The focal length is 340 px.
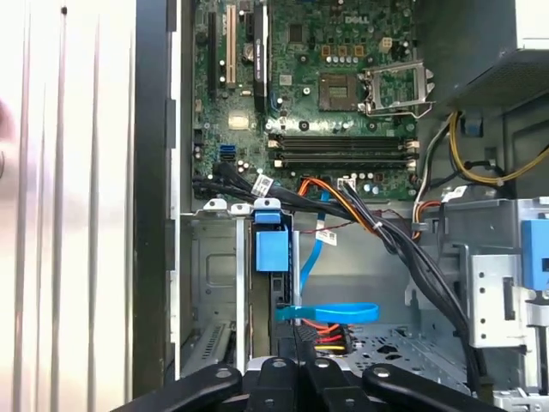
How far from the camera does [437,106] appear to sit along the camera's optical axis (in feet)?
1.144

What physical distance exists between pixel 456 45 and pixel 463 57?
0.018m

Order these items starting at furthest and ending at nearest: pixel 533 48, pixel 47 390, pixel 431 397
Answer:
pixel 47 390
pixel 533 48
pixel 431 397

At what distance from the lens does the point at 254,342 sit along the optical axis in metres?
0.225

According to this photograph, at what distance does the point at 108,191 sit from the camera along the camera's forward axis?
378 millimetres

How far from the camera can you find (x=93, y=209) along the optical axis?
1.234ft

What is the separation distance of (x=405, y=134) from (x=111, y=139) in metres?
0.328

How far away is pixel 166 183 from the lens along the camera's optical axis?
8.22 inches

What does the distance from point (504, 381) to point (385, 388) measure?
19.3 cm

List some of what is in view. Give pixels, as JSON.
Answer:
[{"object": "blue data cable", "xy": [329, 312]}]

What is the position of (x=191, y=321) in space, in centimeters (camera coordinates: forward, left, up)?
(35.0, 8.4, -11.4)

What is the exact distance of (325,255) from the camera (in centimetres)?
38.3

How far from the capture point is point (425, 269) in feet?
0.936

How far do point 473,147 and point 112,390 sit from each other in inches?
19.19

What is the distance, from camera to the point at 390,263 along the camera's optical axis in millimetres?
386

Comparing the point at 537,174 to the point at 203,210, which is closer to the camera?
the point at 203,210

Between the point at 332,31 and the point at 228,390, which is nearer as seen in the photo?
the point at 228,390

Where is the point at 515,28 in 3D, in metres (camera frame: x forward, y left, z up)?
(0.238, -0.171, 0.129)
